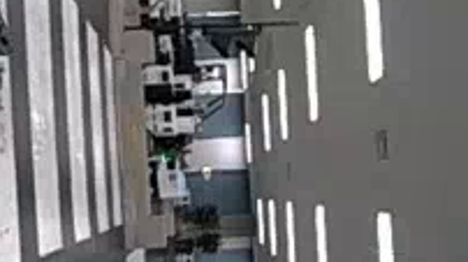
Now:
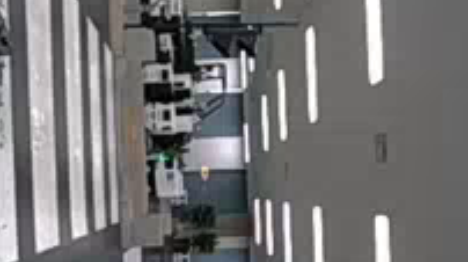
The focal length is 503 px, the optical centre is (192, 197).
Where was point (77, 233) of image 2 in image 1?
[80, 235]
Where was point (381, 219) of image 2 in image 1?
[383, 216]
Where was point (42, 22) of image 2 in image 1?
[41, 25]
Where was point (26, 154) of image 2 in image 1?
[27, 158]
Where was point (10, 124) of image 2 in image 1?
[11, 128]
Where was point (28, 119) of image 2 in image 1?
[29, 123]
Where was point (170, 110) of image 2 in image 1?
[171, 111]
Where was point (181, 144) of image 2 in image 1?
[183, 145]
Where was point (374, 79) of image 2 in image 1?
[374, 77]
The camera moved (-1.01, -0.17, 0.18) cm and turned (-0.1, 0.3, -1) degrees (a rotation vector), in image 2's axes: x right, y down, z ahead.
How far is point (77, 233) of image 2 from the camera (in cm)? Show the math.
In image 1: (80, 235)
Lens distortion: small
Without the rotation = (80, 235) rotated by (0.1, -0.3, 1) degrees = (77, 232)
Disparity in y = 232 - 233 = -1 px, too small to triangulate
Depth: about 439.8 cm
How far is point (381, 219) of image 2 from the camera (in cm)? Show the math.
In image 1: (383, 216)
Lens distortion: small
Without the rotation = (383, 216) rotated by (0.1, -0.3, 1) degrees = (380, 218)
Disparity in x = 380 - 381 = -1 px, too small to triangulate
Depth: about 441.0 cm
